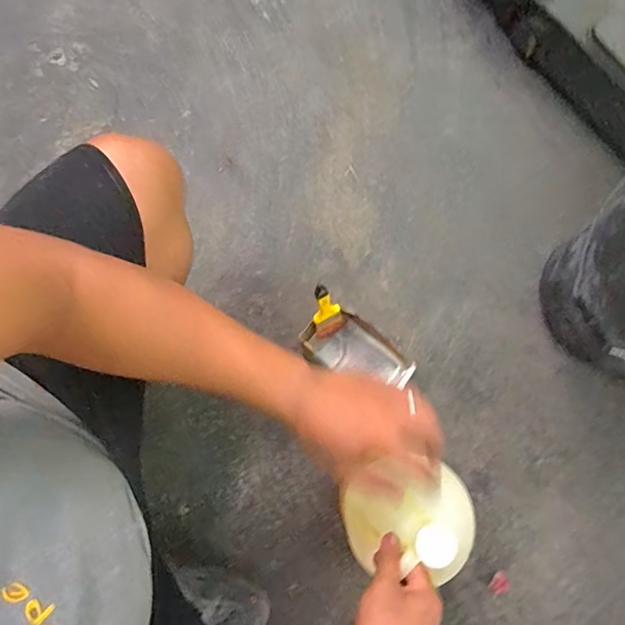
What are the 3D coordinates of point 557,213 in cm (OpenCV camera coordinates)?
(43.9, -17.7, 80.8)

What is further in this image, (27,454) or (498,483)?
(498,483)

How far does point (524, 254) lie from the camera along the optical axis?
31.60 inches

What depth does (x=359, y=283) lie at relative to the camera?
812 millimetres

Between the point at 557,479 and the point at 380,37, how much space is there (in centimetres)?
88.2

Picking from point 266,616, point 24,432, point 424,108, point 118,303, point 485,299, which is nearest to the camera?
point 118,303

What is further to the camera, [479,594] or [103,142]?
[479,594]

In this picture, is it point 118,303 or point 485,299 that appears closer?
point 118,303

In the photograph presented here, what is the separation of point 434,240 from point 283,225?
27.1cm

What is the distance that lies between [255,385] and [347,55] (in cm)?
76.4

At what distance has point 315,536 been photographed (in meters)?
0.74

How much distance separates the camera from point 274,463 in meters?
0.77

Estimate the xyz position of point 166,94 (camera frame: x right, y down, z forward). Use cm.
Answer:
(-27.6, -41.4, 88.5)

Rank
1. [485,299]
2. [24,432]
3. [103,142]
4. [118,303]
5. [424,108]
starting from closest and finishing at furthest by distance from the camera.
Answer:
1. [118,303]
2. [24,432]
3. [103,142]
4. [485,299]
5. [424,108]

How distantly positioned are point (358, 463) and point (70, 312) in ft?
0.86

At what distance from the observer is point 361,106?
0.88m

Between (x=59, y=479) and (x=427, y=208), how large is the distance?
2.256 feet

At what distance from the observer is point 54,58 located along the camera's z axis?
89.3 cm

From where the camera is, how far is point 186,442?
782mm

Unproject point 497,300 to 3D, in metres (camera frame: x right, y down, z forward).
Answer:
(0.323, -0.020, 0.792)

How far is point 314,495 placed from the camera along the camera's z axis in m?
0.75

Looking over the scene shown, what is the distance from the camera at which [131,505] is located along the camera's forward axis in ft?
1.38

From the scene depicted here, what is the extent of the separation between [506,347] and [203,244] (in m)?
0.56
